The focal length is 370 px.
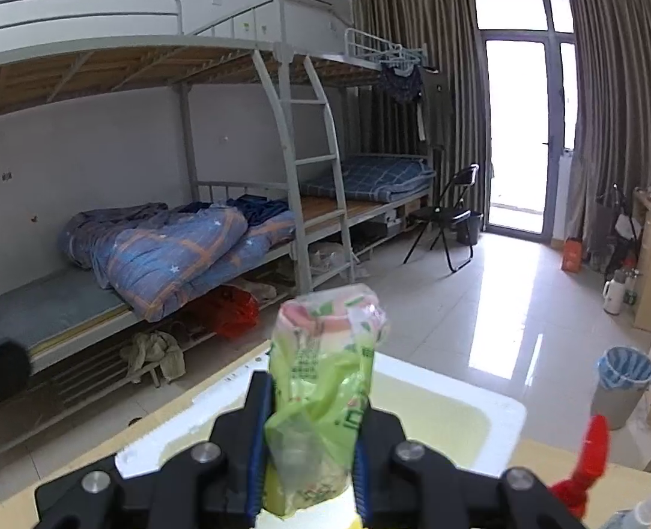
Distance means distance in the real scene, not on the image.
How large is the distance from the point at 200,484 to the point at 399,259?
2729mm

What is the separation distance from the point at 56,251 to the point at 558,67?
3.949 m

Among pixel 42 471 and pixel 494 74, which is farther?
pixel 494 74

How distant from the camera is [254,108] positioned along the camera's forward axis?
266.5cm

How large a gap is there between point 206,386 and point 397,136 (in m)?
3.429

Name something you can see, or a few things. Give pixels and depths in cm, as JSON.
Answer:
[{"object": "white foam box", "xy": [480, 422], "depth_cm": 18.0}]

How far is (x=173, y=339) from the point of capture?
4.962 ft

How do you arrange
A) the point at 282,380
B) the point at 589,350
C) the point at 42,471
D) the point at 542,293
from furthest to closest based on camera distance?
the point at 542,293 > the point at 589,350 > the point at 42,471 > the point at 282,380

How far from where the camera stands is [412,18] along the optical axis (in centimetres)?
284.7

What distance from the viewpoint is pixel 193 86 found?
86.67 inches

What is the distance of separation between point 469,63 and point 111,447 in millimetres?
3504

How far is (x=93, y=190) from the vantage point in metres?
1.801

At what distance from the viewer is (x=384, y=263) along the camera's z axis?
8.731 feet

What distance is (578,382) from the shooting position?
1.315 metres

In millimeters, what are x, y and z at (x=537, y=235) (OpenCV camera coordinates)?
(1945, -289, 2972)

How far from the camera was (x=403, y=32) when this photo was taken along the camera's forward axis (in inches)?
117.71

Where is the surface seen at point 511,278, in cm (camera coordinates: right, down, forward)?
(129.4, 8.0, 233.5)

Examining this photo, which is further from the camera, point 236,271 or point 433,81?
point 433,81
